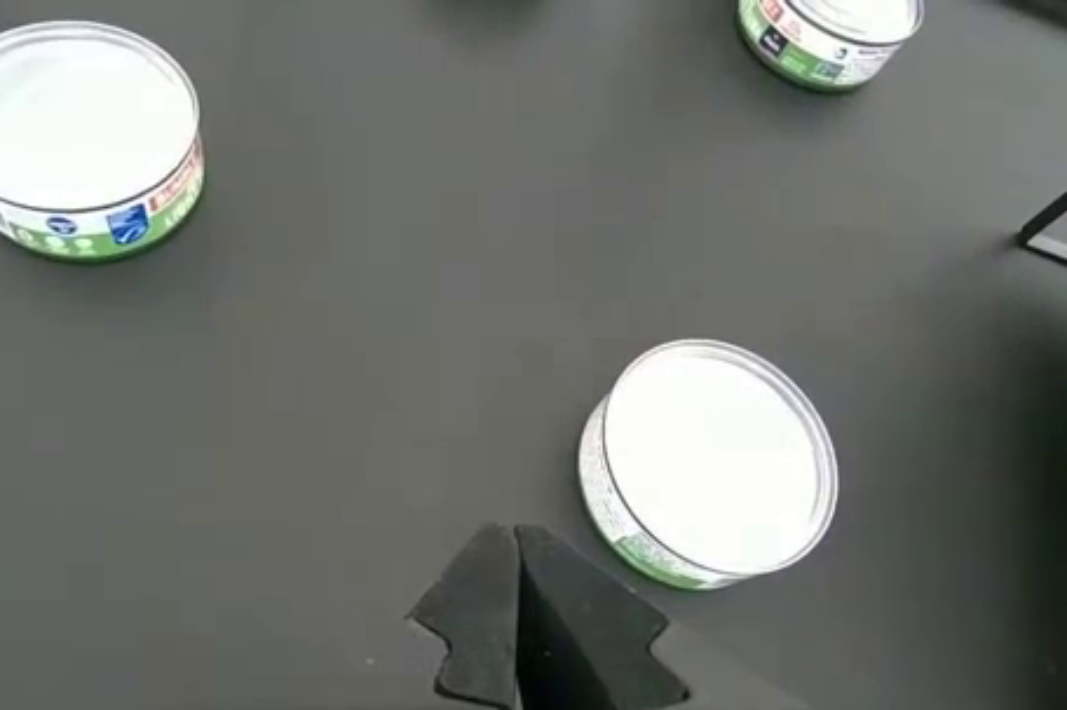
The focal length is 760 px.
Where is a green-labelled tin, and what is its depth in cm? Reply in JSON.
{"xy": [824, 43], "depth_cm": 37.0}
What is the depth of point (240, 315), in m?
0.281
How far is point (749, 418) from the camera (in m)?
0.266
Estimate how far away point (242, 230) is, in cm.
29.5
